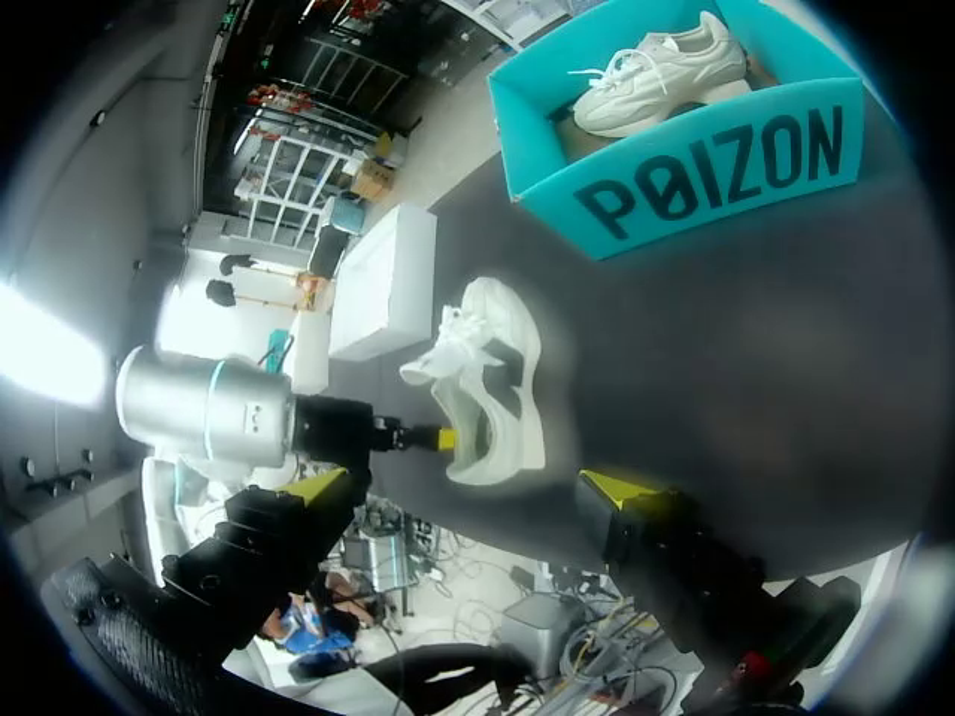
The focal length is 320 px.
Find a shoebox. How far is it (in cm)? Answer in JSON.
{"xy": [703, 164], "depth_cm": 17.1}
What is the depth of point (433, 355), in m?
0.379
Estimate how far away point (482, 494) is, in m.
0.463
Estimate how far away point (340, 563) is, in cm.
168.9
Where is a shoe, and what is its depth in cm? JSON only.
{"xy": [500, 373], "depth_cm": 38.9}
